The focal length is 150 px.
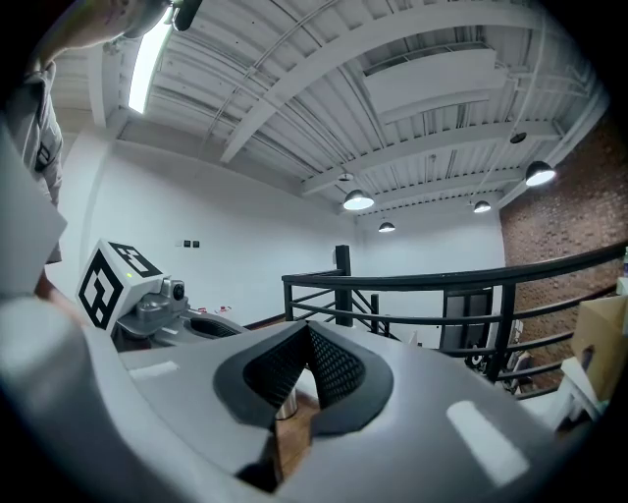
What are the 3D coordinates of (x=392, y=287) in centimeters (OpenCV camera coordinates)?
(44.9, 22.5, 76.0)

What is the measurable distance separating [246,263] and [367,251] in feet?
14.479

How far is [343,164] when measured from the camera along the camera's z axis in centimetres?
267.0

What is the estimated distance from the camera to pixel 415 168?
2562 millimetres

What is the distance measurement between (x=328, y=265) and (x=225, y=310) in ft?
9.215

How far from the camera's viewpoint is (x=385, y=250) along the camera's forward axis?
16.492 ft

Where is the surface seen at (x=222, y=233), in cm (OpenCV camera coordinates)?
(-134.0, -20.5, 200.4)

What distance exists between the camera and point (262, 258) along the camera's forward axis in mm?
2530

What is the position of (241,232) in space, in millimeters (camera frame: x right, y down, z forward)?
(-1140, -238, 2256)

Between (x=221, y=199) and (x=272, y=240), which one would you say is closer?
(x=221, y=199)

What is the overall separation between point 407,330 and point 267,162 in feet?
20.434

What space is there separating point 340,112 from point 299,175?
5.336 ft

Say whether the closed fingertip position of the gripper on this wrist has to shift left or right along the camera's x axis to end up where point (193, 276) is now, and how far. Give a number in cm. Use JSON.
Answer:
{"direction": "left", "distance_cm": 157.8}

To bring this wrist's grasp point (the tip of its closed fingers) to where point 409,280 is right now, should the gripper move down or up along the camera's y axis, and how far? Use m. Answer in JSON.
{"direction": "down", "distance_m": 0.126}

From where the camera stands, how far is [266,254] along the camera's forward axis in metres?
2.591

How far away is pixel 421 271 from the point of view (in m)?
4.249

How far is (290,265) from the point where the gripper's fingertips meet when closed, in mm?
2982

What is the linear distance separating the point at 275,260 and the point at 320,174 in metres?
2.047

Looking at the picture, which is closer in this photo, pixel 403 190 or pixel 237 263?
pixel 237 263

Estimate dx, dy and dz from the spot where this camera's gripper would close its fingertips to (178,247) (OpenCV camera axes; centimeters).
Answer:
(-171.6, -5.4, 141.4)

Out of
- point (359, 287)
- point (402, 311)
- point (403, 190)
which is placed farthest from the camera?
point (402, 311)

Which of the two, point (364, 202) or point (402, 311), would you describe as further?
point (402, 311)

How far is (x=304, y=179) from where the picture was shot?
10.543 ft

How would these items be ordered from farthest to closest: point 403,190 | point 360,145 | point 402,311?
1. point 402,311
2. point 403,190
3. point 360,145

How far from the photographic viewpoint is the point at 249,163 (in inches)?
92.27

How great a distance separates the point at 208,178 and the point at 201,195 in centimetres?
28.7

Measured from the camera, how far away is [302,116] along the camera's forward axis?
1593 mm
